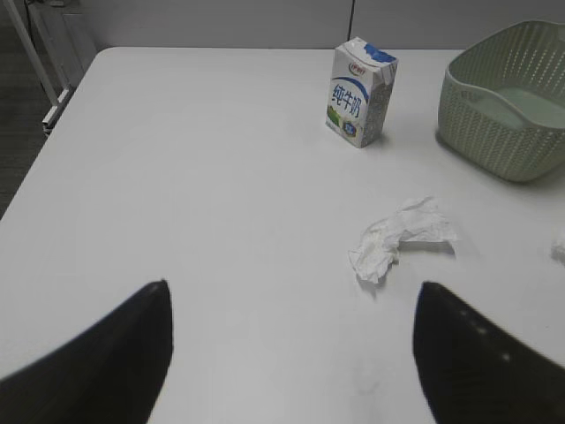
The separation between the fingertips and the sage-green basket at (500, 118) measures 406 millimeters.
To bring the tool in line with the white waste paper wad at (418, 221), nudge it right.
The picture puts the white waste paper wad at (418, 221) at a depth of 431 millimeters.
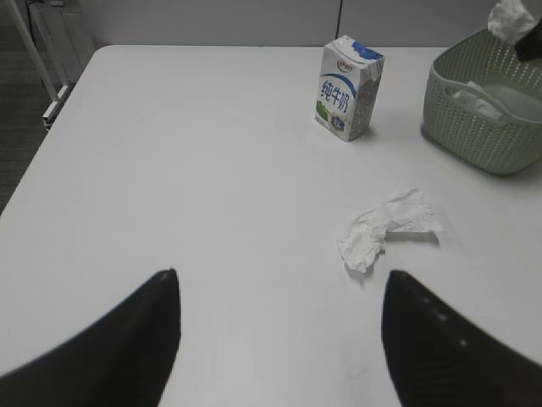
The separation between the fingertips and the sage-green basket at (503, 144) measures 416 millimeters.
To bring the tool in line with the white waste paper wad at (405, 212), nudge it right.
The picture puts the white waste paper wad at (405, 212) at a depth of 429 millimeters.
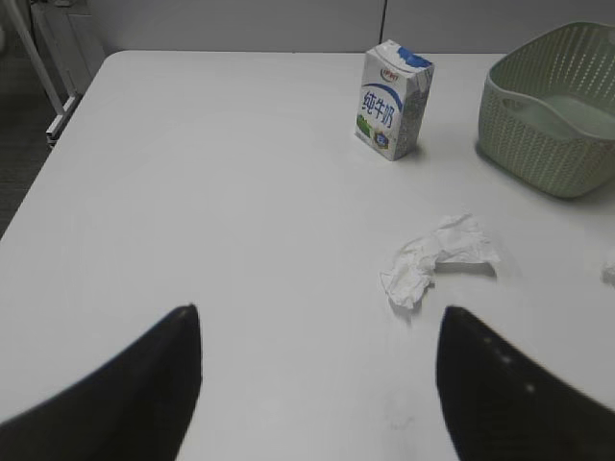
The separation between the fingertips and the sage-green basket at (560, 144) measures 407 millimeters.
To bring the tool in line with the white waste paper wad at (457, 240), nudge it right.
The picture puts the white waste paper wad at (457, 240) at a depth of 430 millimeters.
